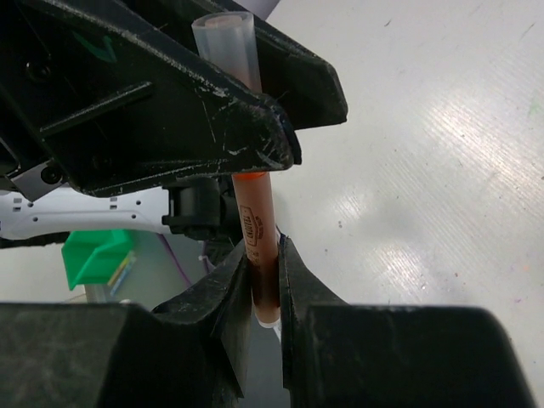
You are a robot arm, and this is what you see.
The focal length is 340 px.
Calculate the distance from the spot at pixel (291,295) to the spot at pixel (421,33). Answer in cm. In the real scene, the spot at pixel (291,295) and the spot at pixel (421,33) are separated by 44.7 cm, point to point.
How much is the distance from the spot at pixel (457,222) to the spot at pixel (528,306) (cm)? The straight-line distance between the spot at pixel (457,222) and the spot at pixel (528,306) is 10.0 cm.
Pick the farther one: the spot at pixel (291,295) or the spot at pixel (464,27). Between the spot at pixel (291,295) and the spot at pixel (464,27), the one lying at greater depth is the spot at pixel (464,27).
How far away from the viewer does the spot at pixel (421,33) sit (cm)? Judging by eye, the spot at pixel (421,33) is 41.9 cm from the camera.
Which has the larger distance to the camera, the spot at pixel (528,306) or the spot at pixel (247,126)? Of the spot at pixel (528,306) and the spot at pixel (247,126), the one sitting further away is the spot at pixel (528,306).
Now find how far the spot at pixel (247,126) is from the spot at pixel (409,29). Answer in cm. The distance of the spot at pixel (409,29) from the spot at pixel (247,126) is about 44.5 cm.
